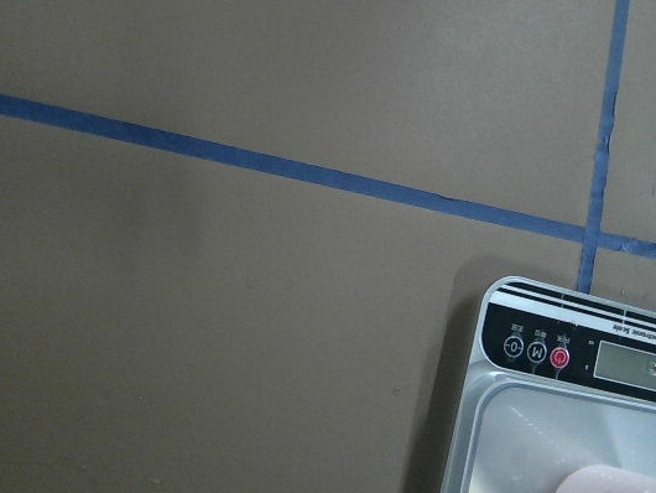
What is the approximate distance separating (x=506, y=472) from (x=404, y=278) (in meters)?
0.116

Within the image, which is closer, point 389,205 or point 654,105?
point 389,205

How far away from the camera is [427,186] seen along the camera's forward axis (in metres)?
0.330

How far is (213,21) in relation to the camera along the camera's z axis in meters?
0.311

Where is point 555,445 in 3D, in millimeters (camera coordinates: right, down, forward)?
(122, 107, 303)

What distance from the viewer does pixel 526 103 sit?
0.343 meters

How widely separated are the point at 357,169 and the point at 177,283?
0.376 ft

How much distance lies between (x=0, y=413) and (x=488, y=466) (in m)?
0.245

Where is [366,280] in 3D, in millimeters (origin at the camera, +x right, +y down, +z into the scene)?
(22, 19, 321)

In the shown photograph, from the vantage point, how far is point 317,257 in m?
0.316

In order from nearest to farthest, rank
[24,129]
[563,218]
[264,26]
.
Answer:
[24,129], [264,26], [563,218]

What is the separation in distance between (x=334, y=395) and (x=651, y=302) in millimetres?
210

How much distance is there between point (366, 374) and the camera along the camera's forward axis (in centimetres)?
31.9

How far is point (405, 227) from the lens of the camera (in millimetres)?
326

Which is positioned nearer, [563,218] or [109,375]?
[109,375]

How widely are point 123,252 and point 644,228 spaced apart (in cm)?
30.9

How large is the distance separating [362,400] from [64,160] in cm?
19.9

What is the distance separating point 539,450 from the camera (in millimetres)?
302

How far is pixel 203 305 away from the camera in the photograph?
0.304m

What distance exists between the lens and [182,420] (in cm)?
30.0

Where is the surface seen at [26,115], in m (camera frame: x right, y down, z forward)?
(-0.149, -0.065, 0.293)

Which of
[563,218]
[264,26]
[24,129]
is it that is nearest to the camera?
[24,129]
